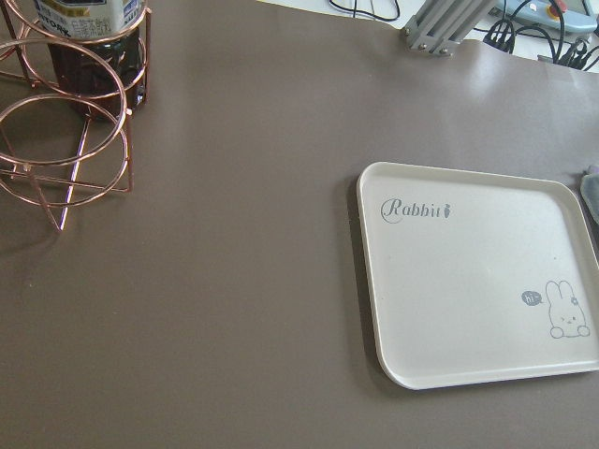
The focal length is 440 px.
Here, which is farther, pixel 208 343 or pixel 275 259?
pixel 275 259

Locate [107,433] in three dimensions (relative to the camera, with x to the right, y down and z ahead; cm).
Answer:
(-13.2, 14.2, 29.7)

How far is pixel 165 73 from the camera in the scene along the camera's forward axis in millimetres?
410

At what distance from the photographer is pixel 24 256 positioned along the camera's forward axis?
317 mm

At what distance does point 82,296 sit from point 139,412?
0.094 meters

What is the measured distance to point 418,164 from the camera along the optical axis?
18.90 inches

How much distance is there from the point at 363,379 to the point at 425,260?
136mm

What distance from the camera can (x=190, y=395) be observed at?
32.4 cm

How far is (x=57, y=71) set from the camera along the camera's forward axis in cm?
32.4

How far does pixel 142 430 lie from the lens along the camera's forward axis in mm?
305

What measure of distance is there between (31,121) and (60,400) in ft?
0.721

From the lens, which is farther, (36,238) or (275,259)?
(275,259)

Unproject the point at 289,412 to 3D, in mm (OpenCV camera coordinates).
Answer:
(-8, 146, 344)

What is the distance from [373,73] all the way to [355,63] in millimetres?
25

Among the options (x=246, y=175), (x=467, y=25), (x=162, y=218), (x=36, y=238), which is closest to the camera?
(x=36, y=238)

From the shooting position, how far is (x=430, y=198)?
467mm

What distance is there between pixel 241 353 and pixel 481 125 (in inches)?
15.78

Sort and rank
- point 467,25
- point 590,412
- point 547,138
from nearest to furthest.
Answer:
point 590,412
point 467,25
point 547,138

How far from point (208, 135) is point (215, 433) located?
252mm

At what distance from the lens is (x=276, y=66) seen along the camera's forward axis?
45.8 cm

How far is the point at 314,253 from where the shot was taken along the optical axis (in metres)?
0.399

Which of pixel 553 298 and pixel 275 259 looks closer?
pixel 275 259

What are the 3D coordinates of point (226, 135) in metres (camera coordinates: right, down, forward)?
(-0.069, -0.087, 0.410)
